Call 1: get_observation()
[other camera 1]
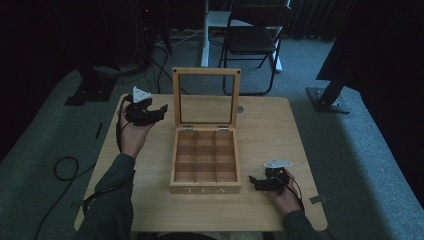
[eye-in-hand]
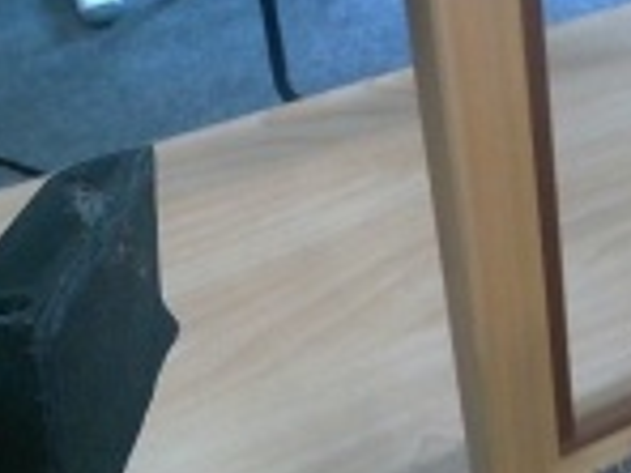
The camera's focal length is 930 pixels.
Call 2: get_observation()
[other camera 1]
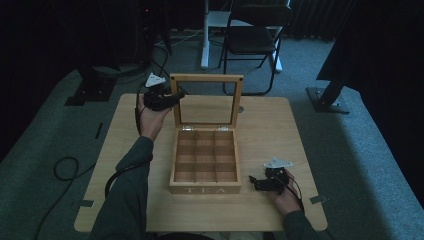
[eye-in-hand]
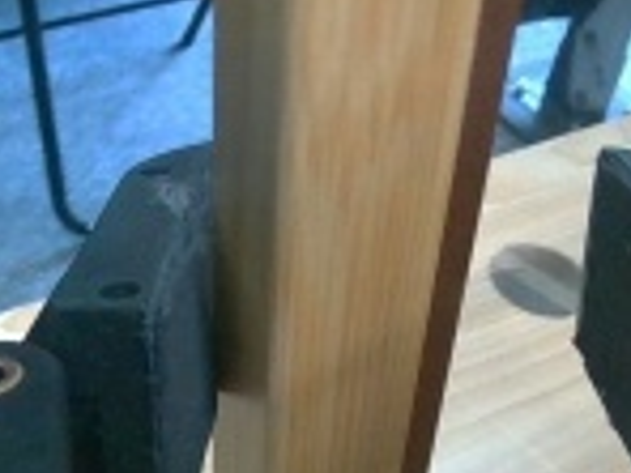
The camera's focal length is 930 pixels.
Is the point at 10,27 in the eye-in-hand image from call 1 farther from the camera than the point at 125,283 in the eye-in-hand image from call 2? Yes
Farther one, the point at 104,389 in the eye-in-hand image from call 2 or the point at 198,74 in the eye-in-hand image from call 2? The point at 198,74 in the eye-in-hand image from call 2
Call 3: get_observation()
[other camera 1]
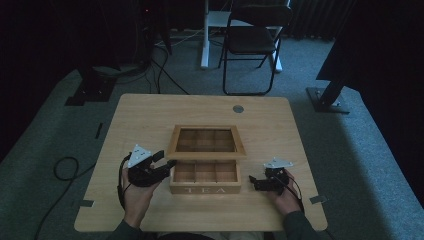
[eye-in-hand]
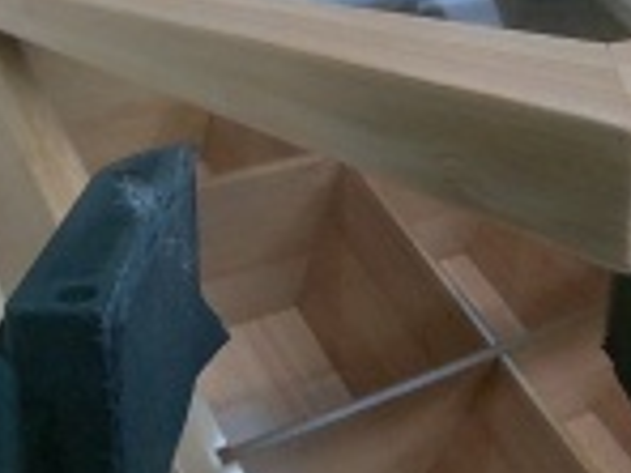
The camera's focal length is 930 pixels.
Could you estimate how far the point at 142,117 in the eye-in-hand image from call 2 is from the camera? 146.4 centimeters
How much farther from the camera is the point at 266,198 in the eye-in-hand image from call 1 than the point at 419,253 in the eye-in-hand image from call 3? 17.3 centimeters
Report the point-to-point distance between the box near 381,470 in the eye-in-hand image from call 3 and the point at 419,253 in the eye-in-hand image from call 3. 5.4 centimeters
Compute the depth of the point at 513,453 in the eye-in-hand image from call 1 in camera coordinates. 21.5 centimeters
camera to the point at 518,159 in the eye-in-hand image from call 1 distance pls 18.0 centimeters
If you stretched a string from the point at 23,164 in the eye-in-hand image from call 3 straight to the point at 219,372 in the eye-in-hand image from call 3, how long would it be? 8.6 centimeters
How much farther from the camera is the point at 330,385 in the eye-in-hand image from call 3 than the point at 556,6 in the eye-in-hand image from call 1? 9.7 centimeters
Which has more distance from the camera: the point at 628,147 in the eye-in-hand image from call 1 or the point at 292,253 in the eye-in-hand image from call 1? The point at 292,253 in the eye-in-hand image from call 1
